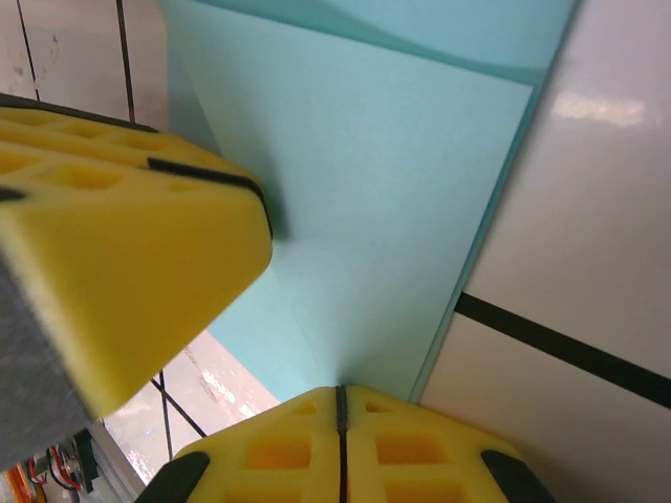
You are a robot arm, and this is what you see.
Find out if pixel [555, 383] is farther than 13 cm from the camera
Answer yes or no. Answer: No.
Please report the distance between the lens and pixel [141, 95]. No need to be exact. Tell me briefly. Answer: Close to 12 cm.
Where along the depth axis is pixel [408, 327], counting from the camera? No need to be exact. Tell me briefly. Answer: That's 8 cm.
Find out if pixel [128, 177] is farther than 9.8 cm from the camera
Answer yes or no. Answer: No.
